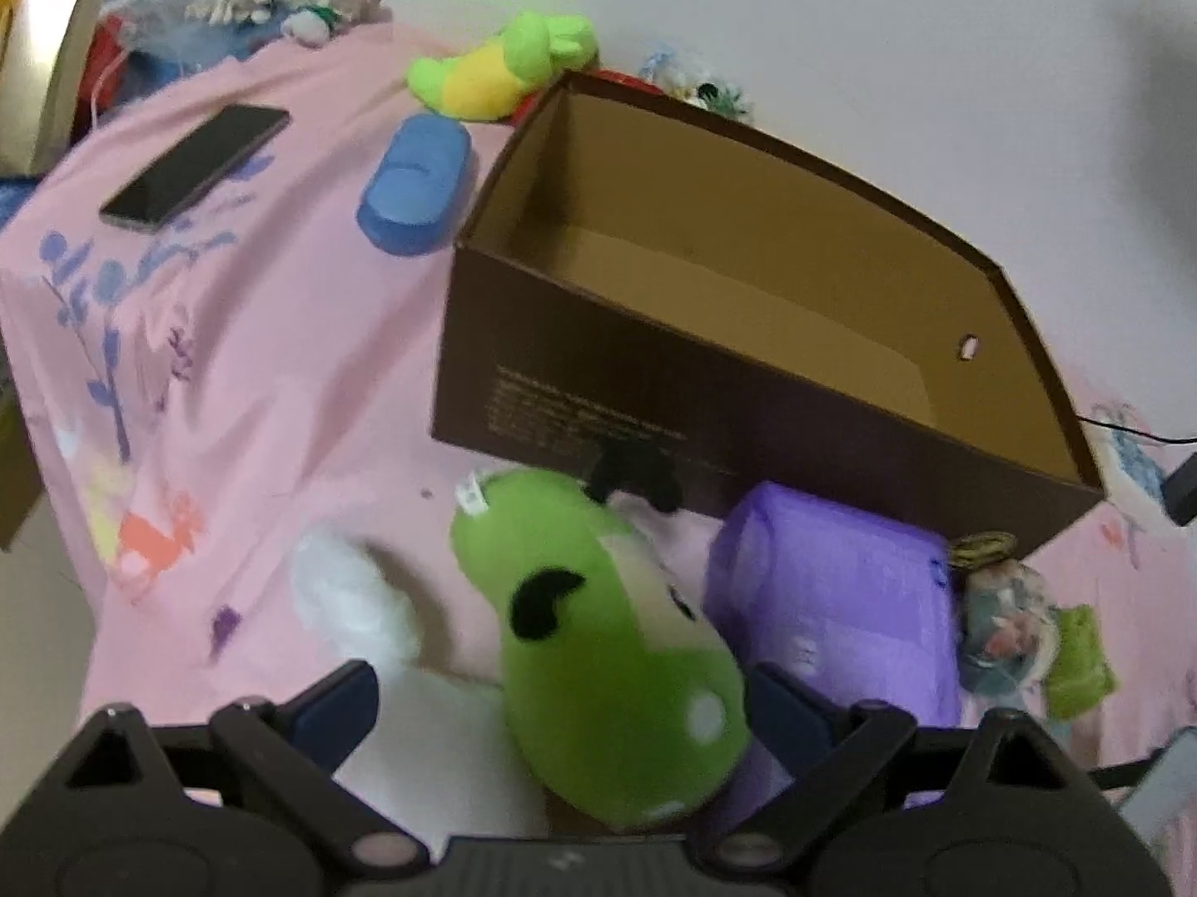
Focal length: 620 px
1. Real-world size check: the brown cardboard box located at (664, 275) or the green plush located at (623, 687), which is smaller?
green plush
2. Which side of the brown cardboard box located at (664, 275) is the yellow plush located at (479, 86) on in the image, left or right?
left
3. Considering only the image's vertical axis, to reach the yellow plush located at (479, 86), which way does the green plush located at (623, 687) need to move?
up
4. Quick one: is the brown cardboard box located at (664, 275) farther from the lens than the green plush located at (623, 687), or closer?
farther
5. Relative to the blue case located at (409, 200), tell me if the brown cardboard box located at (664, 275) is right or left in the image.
right
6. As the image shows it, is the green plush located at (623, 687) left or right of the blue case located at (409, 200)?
right
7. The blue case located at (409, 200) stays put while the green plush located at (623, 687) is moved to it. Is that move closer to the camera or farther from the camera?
farther
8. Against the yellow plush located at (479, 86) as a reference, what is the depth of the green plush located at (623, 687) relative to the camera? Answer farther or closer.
closer
